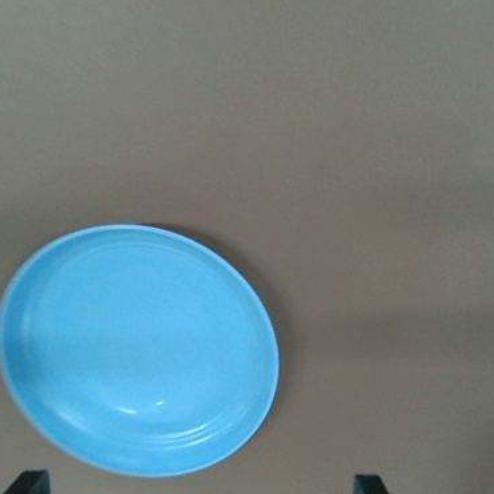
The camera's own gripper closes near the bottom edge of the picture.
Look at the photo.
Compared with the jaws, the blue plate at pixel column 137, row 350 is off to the left.
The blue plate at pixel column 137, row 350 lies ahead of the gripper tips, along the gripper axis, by 22 centimeters.
